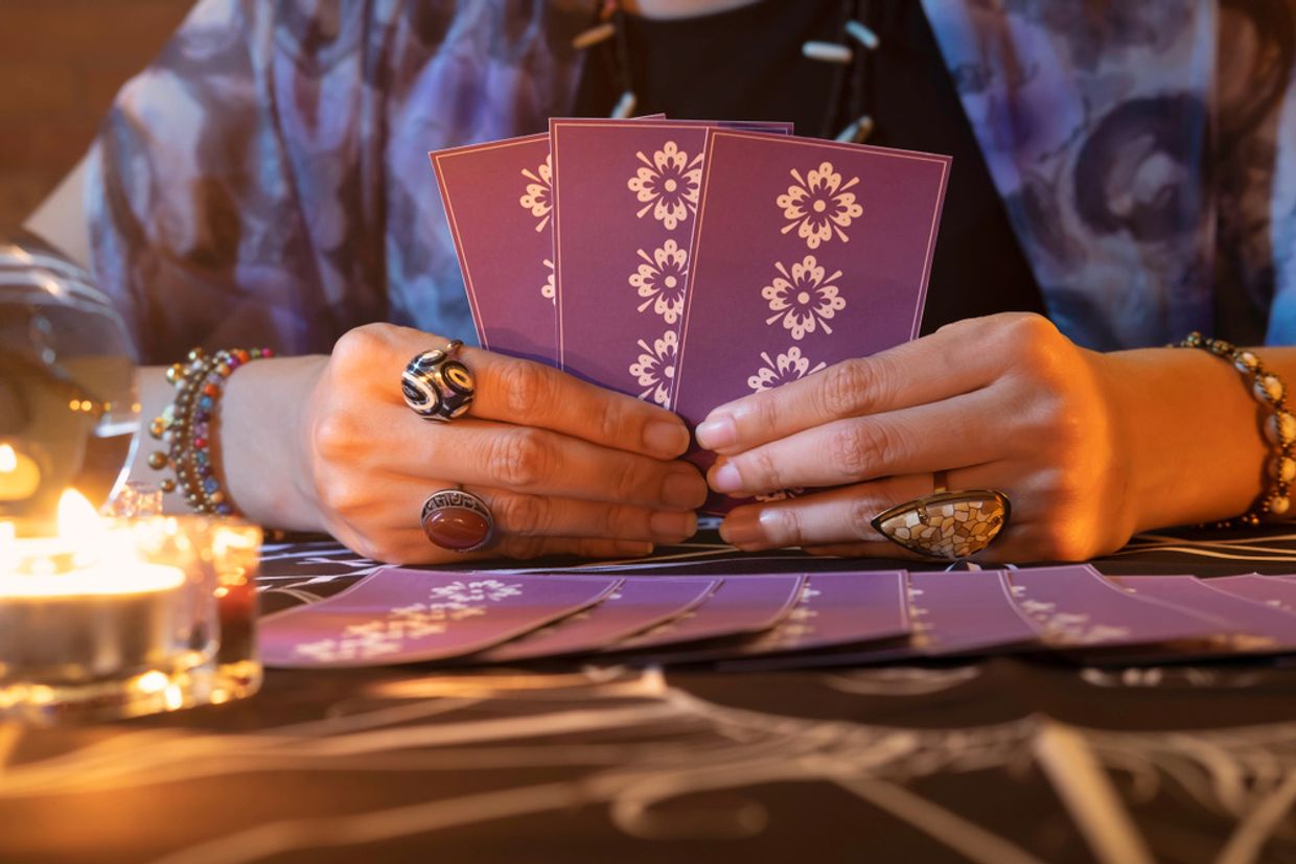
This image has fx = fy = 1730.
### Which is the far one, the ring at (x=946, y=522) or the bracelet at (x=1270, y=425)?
The bracelet is more distant.

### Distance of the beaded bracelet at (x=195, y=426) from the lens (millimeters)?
553 mm.

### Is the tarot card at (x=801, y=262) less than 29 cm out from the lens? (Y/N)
N

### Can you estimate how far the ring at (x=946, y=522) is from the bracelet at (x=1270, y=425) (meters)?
About 0.137 m, straight-line.

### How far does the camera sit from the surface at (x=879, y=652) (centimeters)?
Roughly 35.4 cm from the viewpoint.

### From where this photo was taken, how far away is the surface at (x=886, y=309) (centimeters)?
48.2 cm, roughly.

